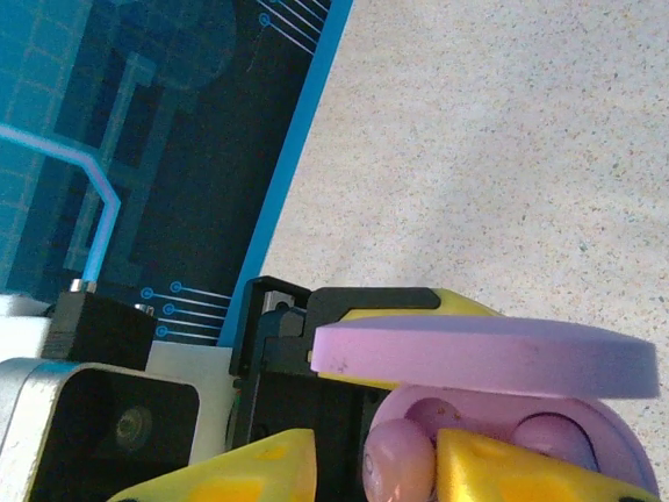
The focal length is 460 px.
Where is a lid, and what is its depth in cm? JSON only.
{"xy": [483, 357], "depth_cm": 6.1}
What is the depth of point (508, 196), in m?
0.440
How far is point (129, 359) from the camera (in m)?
0.110
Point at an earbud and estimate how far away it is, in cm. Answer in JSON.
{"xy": [398, 464], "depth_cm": 9.1}
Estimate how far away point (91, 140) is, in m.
0.582
